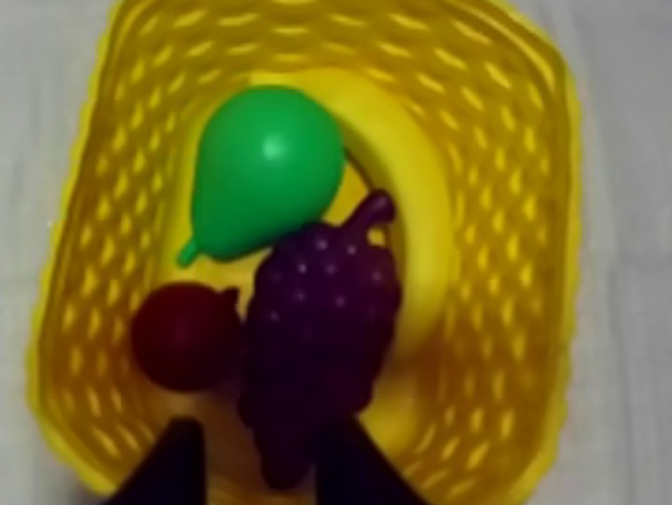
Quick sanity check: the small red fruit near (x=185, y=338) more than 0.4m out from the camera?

no

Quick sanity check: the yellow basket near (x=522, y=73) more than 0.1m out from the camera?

yes

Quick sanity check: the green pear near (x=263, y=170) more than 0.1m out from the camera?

yes

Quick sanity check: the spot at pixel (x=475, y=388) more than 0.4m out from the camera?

no

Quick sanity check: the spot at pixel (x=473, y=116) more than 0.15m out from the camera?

yes

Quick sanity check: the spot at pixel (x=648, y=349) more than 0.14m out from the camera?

yes

